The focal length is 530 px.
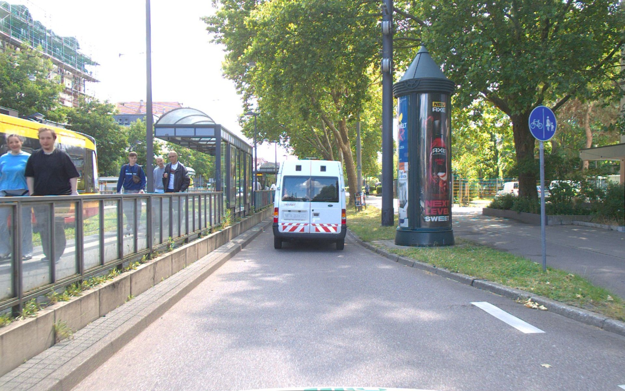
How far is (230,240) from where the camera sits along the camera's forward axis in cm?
1477

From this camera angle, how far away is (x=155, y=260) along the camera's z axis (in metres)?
7.99

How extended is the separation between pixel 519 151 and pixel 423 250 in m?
12.7

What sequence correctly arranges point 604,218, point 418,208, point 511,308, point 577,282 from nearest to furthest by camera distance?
point 511,308, point 577,282, point 418,208, point 604,218

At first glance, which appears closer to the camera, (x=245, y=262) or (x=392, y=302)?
(x=392, y=302)

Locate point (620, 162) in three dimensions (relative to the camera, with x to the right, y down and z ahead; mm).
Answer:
(15079, -1438, 26155)

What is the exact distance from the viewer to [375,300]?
7.52 metres

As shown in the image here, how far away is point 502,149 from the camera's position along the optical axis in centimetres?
6479

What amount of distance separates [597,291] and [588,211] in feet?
43.4

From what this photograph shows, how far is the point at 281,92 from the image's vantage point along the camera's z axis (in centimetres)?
2576

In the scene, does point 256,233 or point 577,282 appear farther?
point 256,233

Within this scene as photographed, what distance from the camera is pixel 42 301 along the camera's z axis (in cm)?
464

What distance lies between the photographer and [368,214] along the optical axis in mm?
31087

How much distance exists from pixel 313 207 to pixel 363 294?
5.39 metres

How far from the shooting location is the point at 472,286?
8590 mm

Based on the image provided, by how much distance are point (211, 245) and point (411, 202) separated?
18.3 ft

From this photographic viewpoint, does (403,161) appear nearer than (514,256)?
No

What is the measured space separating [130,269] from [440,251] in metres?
7.91

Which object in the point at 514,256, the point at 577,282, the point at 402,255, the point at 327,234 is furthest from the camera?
the point at 327,234

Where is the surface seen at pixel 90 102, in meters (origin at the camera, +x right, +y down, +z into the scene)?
(-24.82, -9.34, 57.47)

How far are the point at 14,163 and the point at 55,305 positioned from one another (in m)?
3.41

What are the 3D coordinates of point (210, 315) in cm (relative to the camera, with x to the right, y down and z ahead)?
(-134, 147, 659)

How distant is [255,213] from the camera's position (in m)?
22.4
